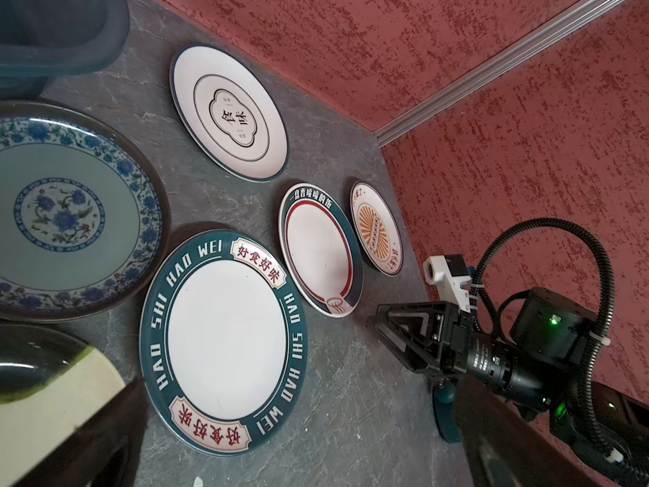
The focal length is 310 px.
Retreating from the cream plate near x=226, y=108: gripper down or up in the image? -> Down
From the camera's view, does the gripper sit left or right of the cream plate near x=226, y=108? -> Right
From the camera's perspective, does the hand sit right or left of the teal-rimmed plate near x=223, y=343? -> Right
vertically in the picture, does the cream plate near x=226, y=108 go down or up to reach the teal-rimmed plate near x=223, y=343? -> Down
